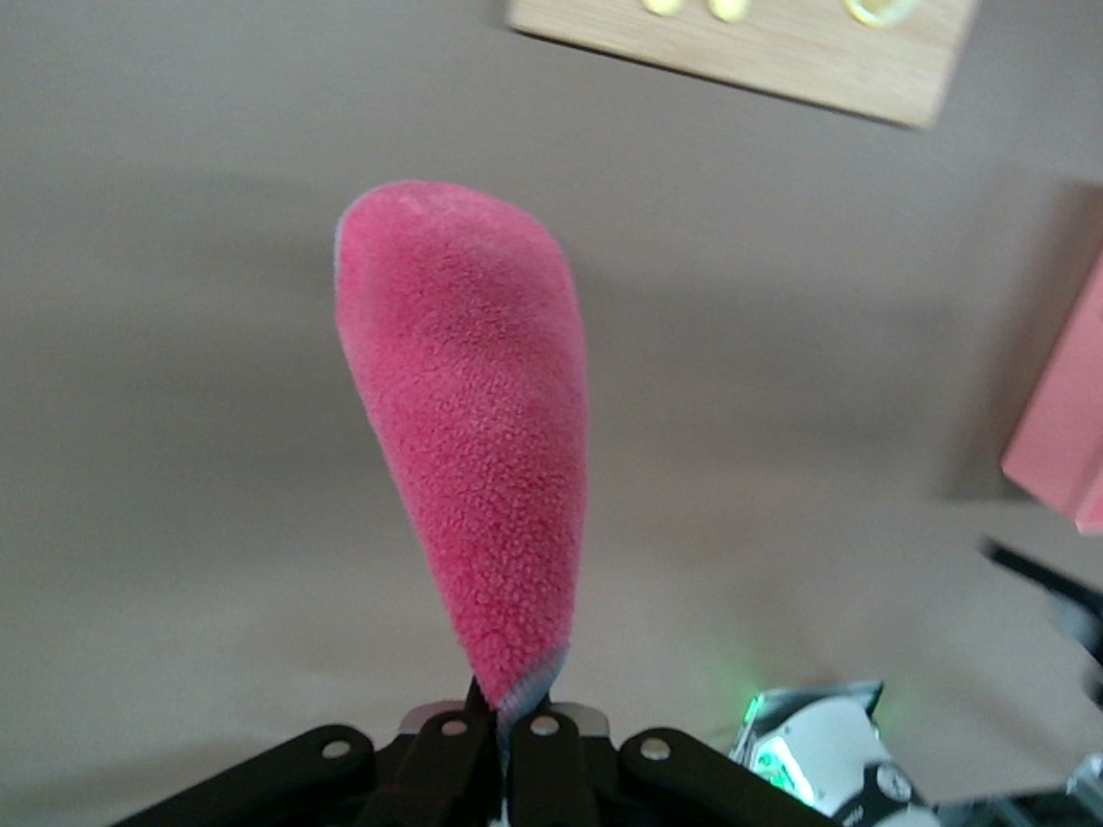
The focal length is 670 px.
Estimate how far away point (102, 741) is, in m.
0.559
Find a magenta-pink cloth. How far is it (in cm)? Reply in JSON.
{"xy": [457, 302], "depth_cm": 17.1}
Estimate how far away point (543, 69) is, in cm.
43.3
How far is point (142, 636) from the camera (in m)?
0.526
